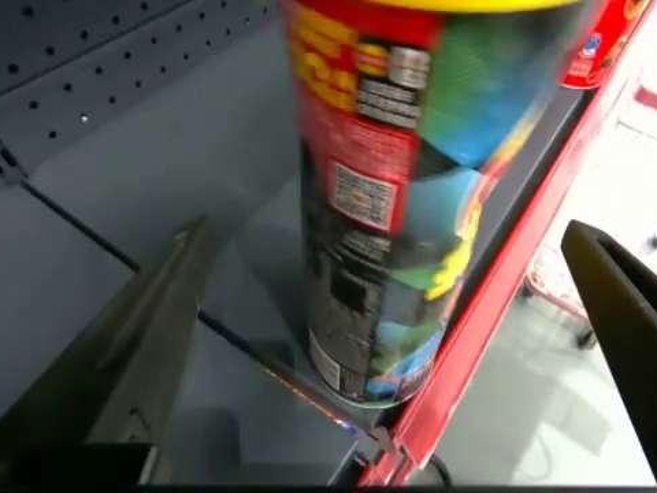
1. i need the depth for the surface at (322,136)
Around 0.114 meters.
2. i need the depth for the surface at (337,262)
Around 0.146 meters.
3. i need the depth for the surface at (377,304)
Around 0.153 meters.
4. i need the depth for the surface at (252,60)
Around 0.419 meters.
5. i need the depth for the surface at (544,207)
Around 0.319 meters.
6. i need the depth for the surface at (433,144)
Around 0.101 meters.
